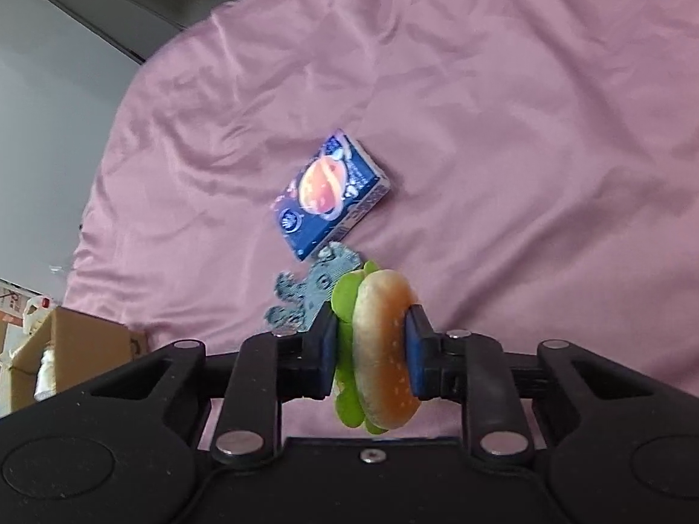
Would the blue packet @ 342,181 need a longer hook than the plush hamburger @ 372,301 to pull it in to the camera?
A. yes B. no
A
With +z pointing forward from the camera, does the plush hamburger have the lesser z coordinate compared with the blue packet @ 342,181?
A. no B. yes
B
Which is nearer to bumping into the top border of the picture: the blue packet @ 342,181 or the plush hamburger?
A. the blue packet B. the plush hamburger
A
